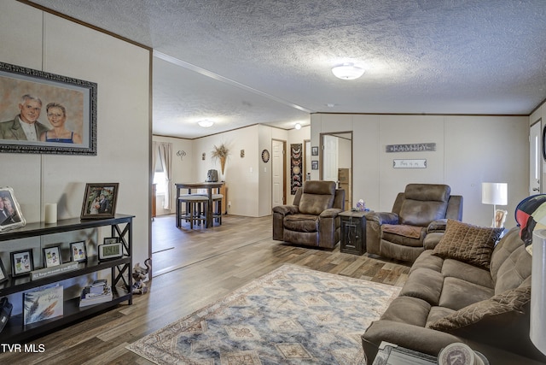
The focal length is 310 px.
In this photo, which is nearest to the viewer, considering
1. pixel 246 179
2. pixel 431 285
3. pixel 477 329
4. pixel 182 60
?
pixel 477 329

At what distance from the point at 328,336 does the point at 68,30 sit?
3113 millimetres

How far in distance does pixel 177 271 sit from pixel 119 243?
3.32ft

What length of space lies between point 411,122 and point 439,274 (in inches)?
167

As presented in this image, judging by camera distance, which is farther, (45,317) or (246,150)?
(246,150)

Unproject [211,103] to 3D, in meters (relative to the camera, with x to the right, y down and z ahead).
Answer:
(-1.12, -1.42, 5.50)

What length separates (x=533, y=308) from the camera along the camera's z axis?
65 centimetres

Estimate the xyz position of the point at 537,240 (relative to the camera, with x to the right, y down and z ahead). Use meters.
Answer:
(0.56, 0.12, 0.64)

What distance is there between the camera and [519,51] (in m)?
2.69

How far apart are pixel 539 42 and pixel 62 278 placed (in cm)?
413

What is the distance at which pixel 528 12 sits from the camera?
6.79 ft

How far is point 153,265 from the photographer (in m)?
3.73

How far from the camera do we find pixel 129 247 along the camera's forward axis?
8.68 feet

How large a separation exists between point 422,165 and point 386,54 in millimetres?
3329

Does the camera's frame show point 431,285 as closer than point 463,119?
Yes

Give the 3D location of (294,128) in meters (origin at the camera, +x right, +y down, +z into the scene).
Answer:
(0.62, -1.53, 8.70)

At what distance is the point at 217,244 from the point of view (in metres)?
4.86

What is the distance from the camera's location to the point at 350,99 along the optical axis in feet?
16.5

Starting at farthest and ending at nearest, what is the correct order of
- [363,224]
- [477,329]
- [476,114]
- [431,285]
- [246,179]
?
[246,179], [476,114], [363,224], [431,285], [477,329]

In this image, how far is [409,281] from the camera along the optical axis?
6.86 feet

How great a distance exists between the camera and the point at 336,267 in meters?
3.69

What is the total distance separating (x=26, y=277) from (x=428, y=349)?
8.09ft

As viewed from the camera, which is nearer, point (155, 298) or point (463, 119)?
point (155, 298)
